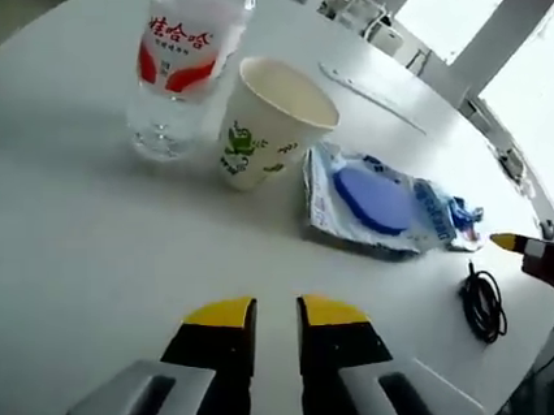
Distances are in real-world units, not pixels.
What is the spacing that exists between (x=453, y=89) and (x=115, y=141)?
1.825 m

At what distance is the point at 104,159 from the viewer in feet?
0.526

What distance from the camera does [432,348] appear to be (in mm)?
206

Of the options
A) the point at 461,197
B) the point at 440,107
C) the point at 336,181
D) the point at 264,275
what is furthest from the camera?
the point at 440,107

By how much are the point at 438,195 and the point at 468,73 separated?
3111mm

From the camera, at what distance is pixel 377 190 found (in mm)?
273

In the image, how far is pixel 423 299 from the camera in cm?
23.6

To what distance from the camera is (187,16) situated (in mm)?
101

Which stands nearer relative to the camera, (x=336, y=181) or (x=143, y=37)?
(x=143, y=37)

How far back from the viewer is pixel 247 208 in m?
0.199

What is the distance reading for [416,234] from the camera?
0.273 meters

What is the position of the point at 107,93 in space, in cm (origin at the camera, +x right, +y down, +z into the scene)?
(-14.7, -9.4, 18.8)

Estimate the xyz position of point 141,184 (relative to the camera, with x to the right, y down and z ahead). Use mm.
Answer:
(-90, -14, 167)

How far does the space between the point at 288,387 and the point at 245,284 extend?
7.1cm

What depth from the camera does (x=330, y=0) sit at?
270.1 cm

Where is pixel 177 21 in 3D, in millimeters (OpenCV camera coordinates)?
(-48, -86, 102)

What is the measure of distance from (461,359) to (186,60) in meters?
0.356

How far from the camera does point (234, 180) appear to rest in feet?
0.645

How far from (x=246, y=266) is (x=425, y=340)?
183mm

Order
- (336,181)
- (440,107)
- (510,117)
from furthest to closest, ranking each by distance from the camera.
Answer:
(510,117) > (440,107) > (336,181)

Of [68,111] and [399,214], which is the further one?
[399,214]

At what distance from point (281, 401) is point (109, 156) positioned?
0.629 feet
